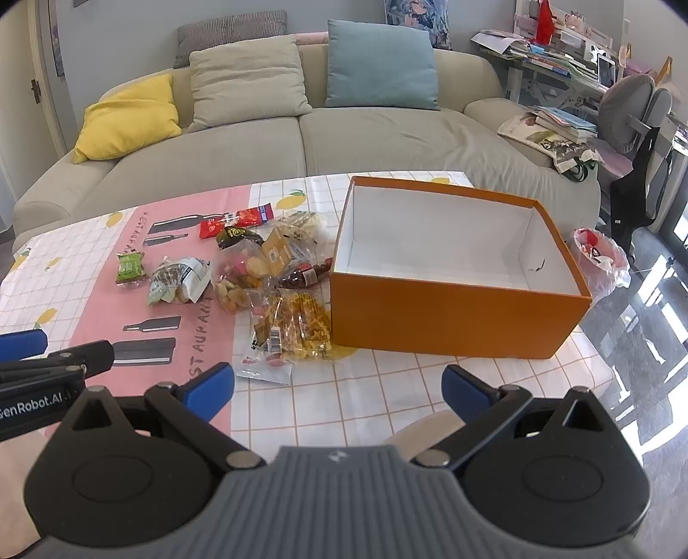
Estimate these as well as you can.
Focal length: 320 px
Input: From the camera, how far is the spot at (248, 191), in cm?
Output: Around 65 cm
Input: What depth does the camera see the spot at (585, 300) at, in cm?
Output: Around 27 cm
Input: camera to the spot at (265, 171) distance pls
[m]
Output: Around 0.73 m
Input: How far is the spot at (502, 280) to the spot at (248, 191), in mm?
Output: Around 526 mm
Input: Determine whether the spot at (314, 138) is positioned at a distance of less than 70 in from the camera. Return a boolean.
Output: True
